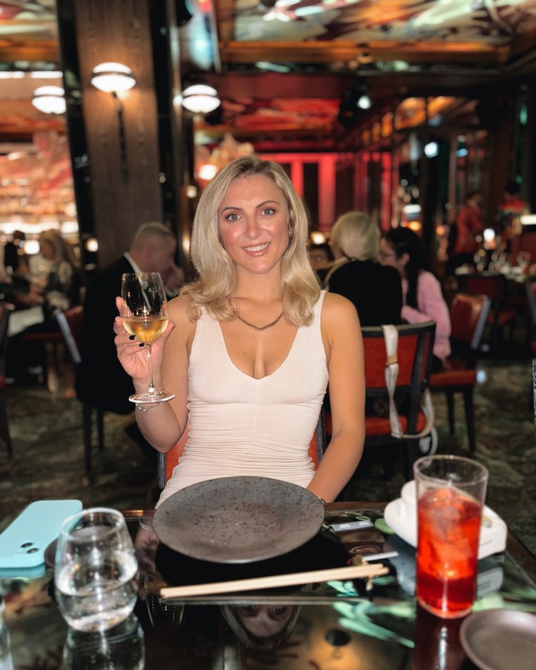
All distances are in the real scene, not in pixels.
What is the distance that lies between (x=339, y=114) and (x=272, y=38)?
2.11 metres

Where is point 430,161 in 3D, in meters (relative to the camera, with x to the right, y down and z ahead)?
(3.28, -3.51, 11.37)

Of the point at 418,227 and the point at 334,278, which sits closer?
the point at 334,278

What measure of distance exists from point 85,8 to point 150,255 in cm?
234

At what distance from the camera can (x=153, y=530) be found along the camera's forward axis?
1.01 metres

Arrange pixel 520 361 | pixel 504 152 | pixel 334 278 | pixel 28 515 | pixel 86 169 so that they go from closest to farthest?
pixel 28 515 < pixel 334 278 < pixel 86 169 < pixel 520 361 < pixel 504 152

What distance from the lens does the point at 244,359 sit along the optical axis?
1.70 m

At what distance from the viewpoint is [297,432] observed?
1633 mm

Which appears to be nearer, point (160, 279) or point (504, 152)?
point (160, 279)

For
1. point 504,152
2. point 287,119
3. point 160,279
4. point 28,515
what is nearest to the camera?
point 28,515

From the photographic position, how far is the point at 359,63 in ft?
26.9

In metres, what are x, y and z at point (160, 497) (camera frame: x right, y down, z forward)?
(-0.30, 0.46, 1.59)

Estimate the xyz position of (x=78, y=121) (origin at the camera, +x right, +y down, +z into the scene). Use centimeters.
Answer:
(-160, -180, 474)

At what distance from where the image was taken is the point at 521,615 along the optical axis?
754 millimetres

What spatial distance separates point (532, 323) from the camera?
412 centimetres

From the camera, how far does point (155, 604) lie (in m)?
0.83

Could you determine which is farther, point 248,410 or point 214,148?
point 214,148

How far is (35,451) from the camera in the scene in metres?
3.88

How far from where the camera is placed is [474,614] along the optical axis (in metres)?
0.76

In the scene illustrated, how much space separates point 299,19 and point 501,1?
2.41 metres

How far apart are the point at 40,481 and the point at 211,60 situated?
672 cm

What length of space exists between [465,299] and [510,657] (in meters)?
3.33

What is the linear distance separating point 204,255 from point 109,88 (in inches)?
125
